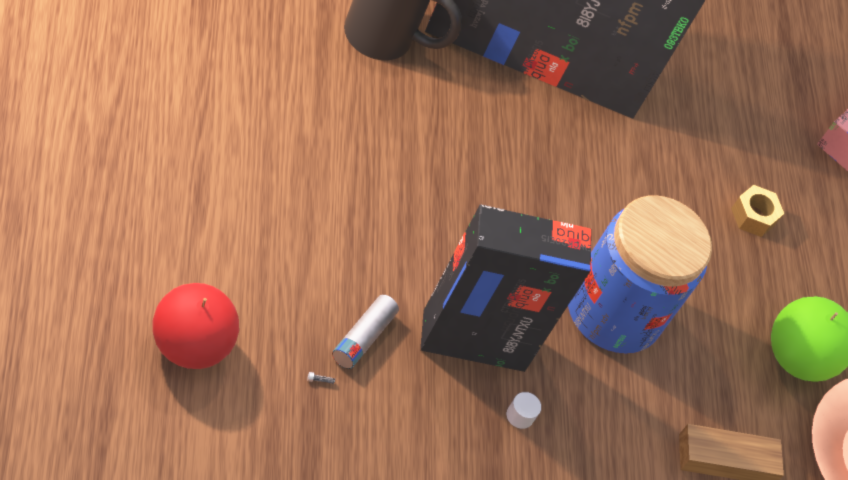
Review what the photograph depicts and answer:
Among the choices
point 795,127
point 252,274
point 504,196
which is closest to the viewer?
point 252,274

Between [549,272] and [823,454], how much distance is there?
0.324 meters

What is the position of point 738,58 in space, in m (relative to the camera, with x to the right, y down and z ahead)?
(0.308, -0.178, 1.864)

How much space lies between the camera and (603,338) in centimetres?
161.6

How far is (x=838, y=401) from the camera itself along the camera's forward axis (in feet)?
5.426

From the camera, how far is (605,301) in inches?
62.35

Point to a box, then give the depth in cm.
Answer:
(505, 288), 149.5 cm

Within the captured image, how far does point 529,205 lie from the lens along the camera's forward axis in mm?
1695

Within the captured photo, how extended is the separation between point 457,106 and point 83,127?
34.3 cm

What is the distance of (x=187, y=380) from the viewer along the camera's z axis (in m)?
1.508

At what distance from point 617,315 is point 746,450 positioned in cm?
15.7

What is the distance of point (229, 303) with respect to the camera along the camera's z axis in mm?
1492

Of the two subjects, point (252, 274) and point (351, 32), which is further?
point (351, 32)

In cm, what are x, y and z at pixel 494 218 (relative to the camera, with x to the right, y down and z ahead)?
(5.4, -1.7, 146.8)

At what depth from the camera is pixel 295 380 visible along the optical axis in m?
1.534

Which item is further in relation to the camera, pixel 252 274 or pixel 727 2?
pixel 727 2

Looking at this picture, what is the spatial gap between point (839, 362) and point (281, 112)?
53.0 cm

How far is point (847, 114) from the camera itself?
1.808m

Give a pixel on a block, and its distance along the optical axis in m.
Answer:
(730,454), 1.586 m
